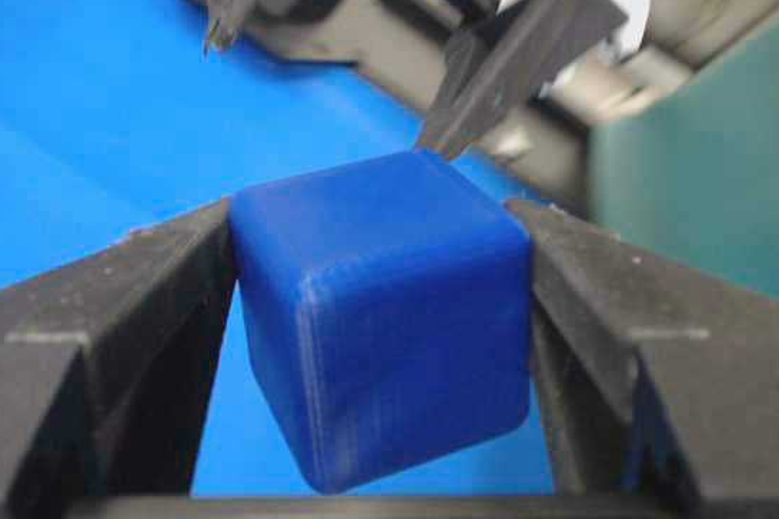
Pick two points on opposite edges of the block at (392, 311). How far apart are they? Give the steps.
True size ~ 4.9 cm
Edge pixels: (358, 162), (427, 459)
Size in pixels = sqrt((427 - 358)**2 + (459 - 162)**2) = 305 px
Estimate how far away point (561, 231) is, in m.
0.137
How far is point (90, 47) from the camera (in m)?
0.579
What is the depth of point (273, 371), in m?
0.140
